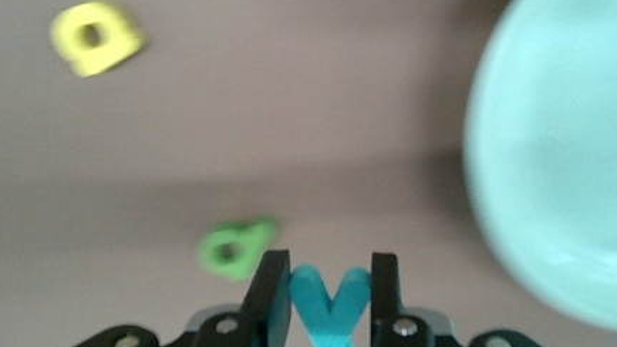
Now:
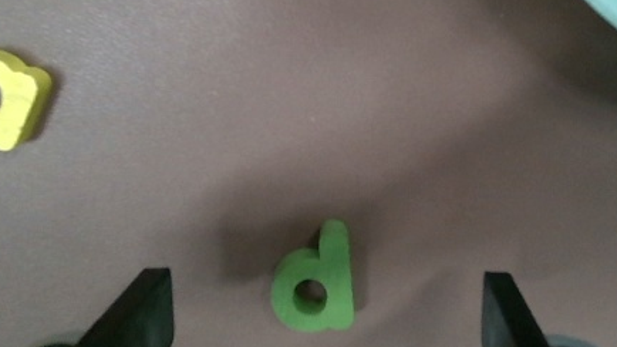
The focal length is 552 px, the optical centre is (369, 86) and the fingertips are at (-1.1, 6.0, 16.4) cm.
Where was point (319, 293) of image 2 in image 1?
[233, 252]
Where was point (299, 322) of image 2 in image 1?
[208, 265]
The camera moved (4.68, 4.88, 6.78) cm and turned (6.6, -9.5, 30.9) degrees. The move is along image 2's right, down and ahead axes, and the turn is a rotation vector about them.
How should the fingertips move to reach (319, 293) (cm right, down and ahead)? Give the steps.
Match in image 1: (233, 252)
Lens distortion: small
With the camera's turn undone = (233, 252) rotated by (-6.6, 9.5, -30.9) degrees = (443, 343)
Disparity in x = 443 - 319 = 124 px
Pixels from centre = 443 - 369 = 74 px
Depth = (focal length · move right - pixels from centre · move ahead) / disparity = (552 · 4.68 - 74 · 6.78) / 124 = (2583.36 - 501.72) / 124 = 2081.64 / 124 = 16.8 cm
Right of the camera = (x - centre x) · depth / focal length = (319 - 369) · 16.8 / 552 = -1.5 cm
Down from the camera = (y - centre y) · depth / focal length = (293 - 86) · 16.8 / 552 = 6.3 cm
From the fingertips = (right, down, depth) - fingertips = (-1.5, 6.3, 16.8) - (-1.1, 6.0, 16.4) = (-0.4, 0.3, 0.4) cm
Between the fingers? yes
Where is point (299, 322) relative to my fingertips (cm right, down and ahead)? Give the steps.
Match in image 1: (208, 265)
Lens distortion: small
With the camera's turn undone = (208, 265) rotated by (-6.6, 9.5, -30.9) degrees = (428, 367)
Disparity in x = 428 - 299 = 129 px
Pixels from centre = 428 - 369 = 59 px
Depth = (focal length · move right - pixels from centre · move ahead) / disparity = (552 · 4.68 - 59 · 6.78) / 129 = (2583.36 - 400.02) / 129 = 2183.34 / 129 = 16.9 cm
Right of the camera = (x - centre x) · depth / focal length = (299 - 369) · 16.9 / 552 = -2.1 cm
Down from the camera = (y - centre y) · depth / focal length = (322 - 86) · 16.9 / 552 = 7.2 cm
From the fingertips = (right, down, depth) - fingertips = (-2.1, 7.2, 16.9) - (-1.1, 6.0, 16.4) = (-1.0, 1.2, 0.5) cm
Between the fingers? maybe
